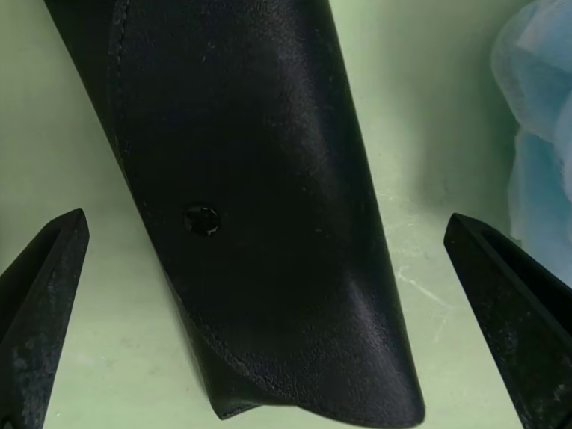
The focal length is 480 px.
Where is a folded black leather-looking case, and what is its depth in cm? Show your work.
Position in the image: (258, 193)
Edge pixels: (141, 217), (367, 163)
Size in the image = √((367 - 141)² + (217 - 163)²) = 232 px
Physical size ≈ 6.5 cm
Distance from the camera = focal length · physical size / size in the image = 480 · 6.5 / 232 = 13.4 cm
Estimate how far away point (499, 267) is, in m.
0.095
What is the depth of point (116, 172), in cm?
15.9
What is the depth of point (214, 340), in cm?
14.8
